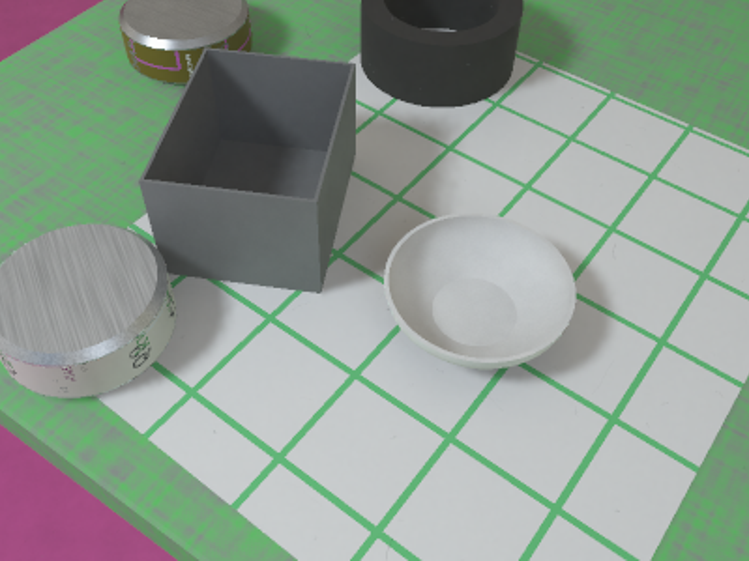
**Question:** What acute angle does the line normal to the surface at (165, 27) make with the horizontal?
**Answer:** around 90°

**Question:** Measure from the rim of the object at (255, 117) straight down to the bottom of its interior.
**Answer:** around 0.07 meters

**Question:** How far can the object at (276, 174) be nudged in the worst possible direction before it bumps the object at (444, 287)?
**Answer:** around 0.03 meters

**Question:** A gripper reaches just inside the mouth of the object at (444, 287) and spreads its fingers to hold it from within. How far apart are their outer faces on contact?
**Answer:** around 0.09 meters

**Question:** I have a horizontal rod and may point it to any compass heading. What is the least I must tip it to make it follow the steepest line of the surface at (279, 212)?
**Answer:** around 90°

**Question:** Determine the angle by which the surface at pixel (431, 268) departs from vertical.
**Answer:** around 58°

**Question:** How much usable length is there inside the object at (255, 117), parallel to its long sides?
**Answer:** around 0.10 meters

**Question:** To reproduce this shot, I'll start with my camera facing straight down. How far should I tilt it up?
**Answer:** around 39°

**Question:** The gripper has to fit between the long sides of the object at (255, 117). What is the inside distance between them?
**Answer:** around 0.08 meters

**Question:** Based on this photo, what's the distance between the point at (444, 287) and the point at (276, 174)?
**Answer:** around 0.13 meters

